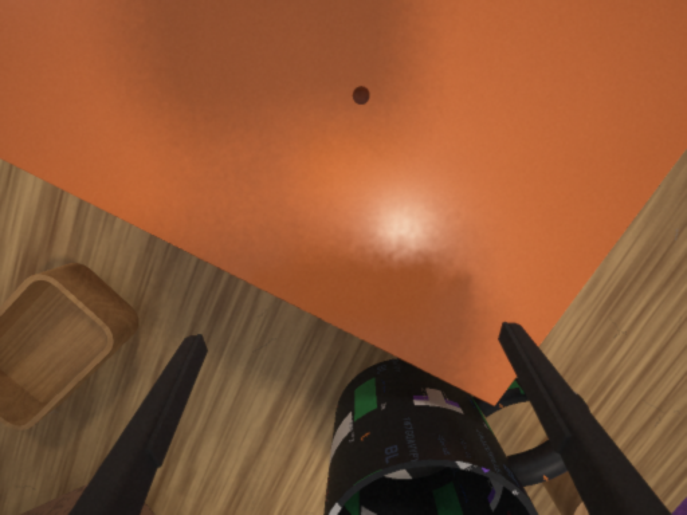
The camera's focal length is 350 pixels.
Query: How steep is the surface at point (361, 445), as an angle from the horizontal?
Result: 89°.
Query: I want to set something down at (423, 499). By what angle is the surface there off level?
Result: 88°.
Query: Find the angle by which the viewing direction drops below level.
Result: 76°.
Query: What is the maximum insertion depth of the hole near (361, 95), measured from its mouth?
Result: 5 millimeters.
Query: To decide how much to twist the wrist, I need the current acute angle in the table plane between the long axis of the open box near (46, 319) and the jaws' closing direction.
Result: 40°.
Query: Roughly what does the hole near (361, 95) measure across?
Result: 5 millimeters.
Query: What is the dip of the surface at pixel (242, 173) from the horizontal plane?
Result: 0°.
